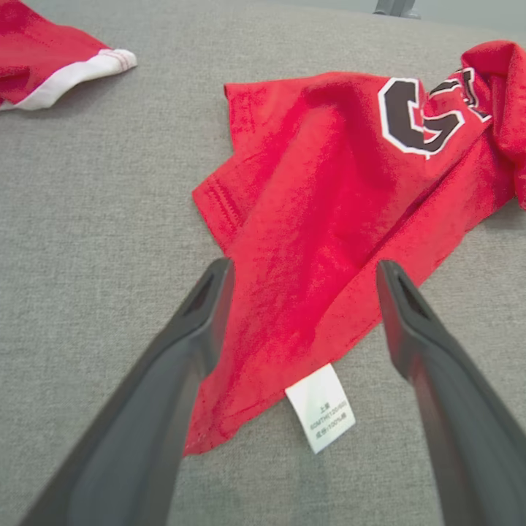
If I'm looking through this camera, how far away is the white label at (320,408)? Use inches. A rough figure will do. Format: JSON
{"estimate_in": 7}
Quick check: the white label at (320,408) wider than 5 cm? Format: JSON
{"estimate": false}
